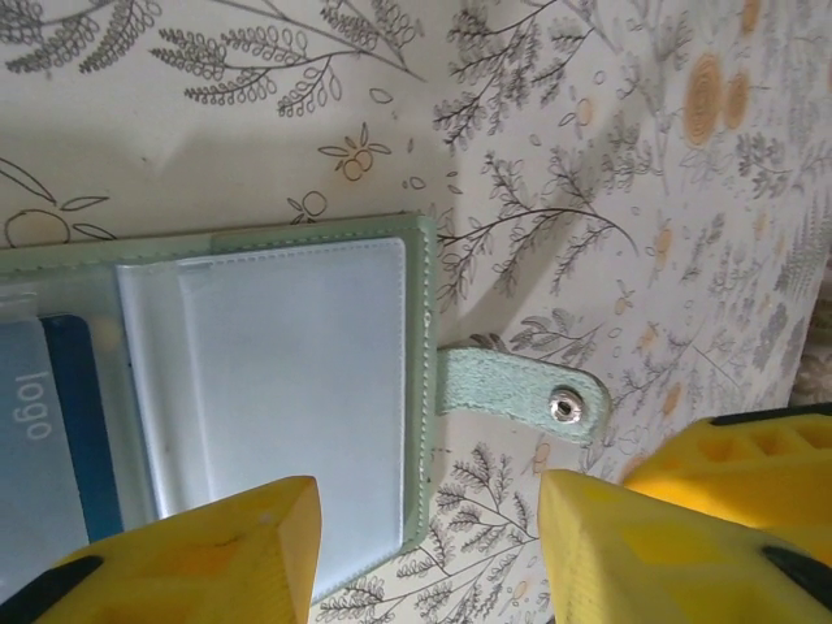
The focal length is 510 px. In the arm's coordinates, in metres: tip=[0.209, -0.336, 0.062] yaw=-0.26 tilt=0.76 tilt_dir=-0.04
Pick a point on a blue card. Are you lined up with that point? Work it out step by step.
Blue card: at (76, 429)
Where the gripper would land if lowered straight down: (318, 423)
Offset right in the image ≈ -0.047 m
Offset up in the image ≈ 0.017 m
Image right, in the arm's axes = (cos(yaw), sin(yaw)) = (cos(-0.26), sin(-0.26)) = (0.966, -0.257)
Image up, in the arm's axes = (-sin(yaw), cos(yaw)) = (0.257, 0.966)
Move = offset right × image right + offset up × image up = -0.047 × (0.966, -0.257) + 0.017 × (0.257, 0.966) = (-0.041, 0.029) m
New position = tip + move = (0.209, -0.336) + (-0.041, 0.029) = (0.168, -0.307) m
Length of the move = √((-0.041)² + 0.029²) = 0.050 m
Lined up (within 0.02 m)? 0.050 ≥ 0.02, so no
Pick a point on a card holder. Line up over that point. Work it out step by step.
Card holder: at (286, 377)
Where the gripper would land if lowered straight down: (318, 423)
Offset right in the image ≈ -0.007 m
Offset up in the image ≈ 0.015 m
Image right, in the arm's axes = (cos(yaw), sin(yaw)) = (cos(-0.26), sin(-0.26)) = (0.966, -0.257)
Image up, in the arm's axes = (-sin(yaw), cos(yaw)) = (0.257, 0.966)
Move = offset right × image right + offset up × image up = -0.007 × (0.966, -0.257) + 0.015 × (0.257, 0.966) = (-0.003, 0.016) m
New position = tip + move = (0.209, -0.336) + (-0.003, 0.016) = (0.206, -0.320) m
Length of the move = √((-0.003)² + 0.016²) = 0.016 m
Lined up to begin with (within 0.02 m)? 0.016 < 0.02, so yes
